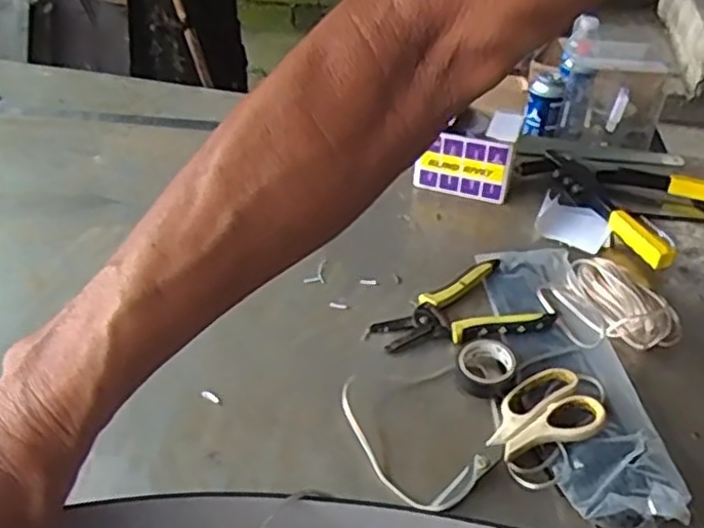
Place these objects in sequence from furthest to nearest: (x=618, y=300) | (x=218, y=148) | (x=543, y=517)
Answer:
(x=618, y=300)
(x=543, y=517)
(x=218, y=148)

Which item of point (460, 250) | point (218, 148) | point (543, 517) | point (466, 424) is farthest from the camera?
point (460, 250)

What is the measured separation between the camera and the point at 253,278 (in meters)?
0.336

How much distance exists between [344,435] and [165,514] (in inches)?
9.76

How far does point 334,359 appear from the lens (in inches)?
24.86

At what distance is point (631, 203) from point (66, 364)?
0.722 m

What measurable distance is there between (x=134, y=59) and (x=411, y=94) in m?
1.573

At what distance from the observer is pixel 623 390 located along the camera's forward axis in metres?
0.599

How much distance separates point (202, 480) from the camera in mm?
522

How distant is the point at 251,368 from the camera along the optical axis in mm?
618

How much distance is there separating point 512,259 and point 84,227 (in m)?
0.469

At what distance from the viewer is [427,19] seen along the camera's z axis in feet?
1.015

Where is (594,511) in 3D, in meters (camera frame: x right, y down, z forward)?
(0.170, 0.173, 0.477)

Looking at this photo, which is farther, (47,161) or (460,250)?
(47,161)

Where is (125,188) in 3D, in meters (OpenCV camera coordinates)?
(-0.267, -0.089, 0.842)

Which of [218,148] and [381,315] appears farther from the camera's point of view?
[381,315]

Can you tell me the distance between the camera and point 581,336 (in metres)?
0.649

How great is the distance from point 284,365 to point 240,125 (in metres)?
0.345

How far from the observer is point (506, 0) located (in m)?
0.289

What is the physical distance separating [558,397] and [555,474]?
6.8 centimetres

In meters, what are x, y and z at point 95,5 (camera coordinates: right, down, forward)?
(-0.600, -0.605, 1.692)

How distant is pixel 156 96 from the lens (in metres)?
1.036

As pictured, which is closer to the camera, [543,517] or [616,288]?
[543,517]
